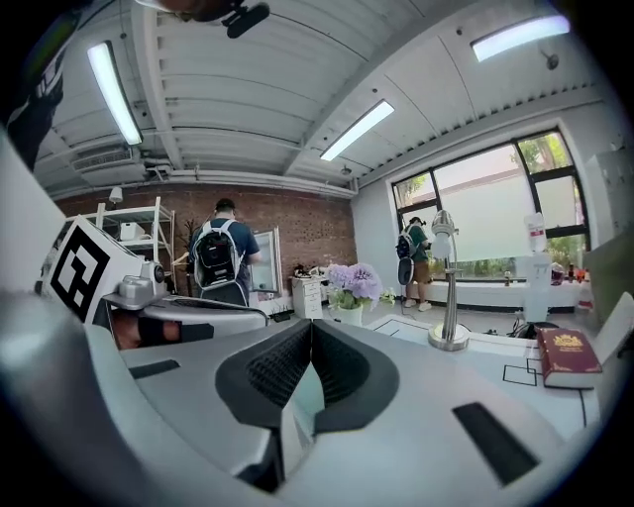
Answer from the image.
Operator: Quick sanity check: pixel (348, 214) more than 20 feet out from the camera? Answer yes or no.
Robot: No.
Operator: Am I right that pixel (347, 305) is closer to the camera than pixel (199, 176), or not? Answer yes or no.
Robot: Yes.
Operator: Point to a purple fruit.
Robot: I don't see the purple fruit anywhere in the frame.
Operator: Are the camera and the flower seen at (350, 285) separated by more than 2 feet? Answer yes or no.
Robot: No.
